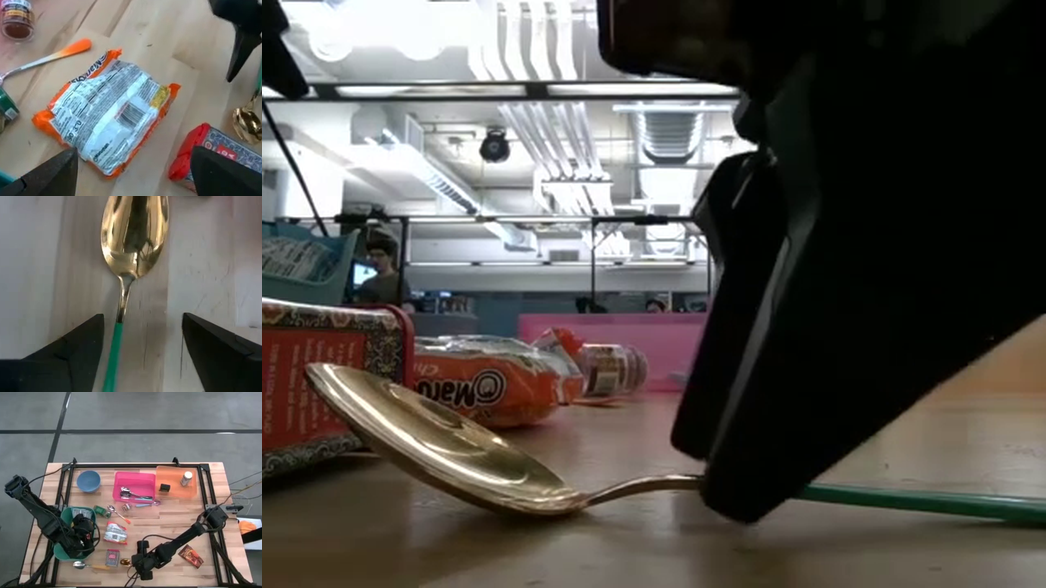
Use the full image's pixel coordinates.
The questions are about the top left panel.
What direction, left or right, puts the gripper in line with the orange food packet at [111, 111]? Answer: left
After a 20 cm push forward along its pointing axis, is the end effector still shy of the orange food packet at [111, 111]? Answer: no
